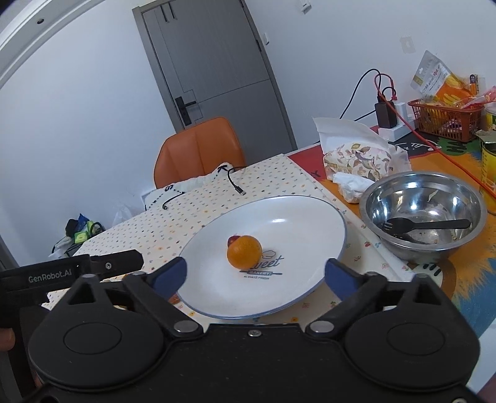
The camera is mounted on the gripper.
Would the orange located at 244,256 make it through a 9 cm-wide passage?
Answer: yes
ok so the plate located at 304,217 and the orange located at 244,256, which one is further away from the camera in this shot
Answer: plate
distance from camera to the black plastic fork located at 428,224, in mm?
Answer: 205
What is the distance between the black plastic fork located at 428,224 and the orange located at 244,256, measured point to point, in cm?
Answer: 21.2
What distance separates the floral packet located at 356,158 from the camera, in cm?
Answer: 33.5
